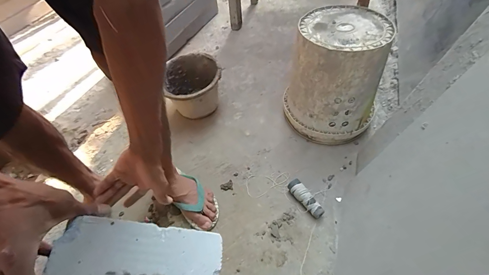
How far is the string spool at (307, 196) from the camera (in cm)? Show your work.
Endpoints: (290, 181), (321, 215)
Actual size ≈ 13.1 cm
Size in pixels = √((321 - 290)² + (215 - 181)²) = 46 px
Focal length ≈ 270 px
Distance = focal length · actual size / size in pixels = 270 · 13.1 / 46 = 76.9 cm
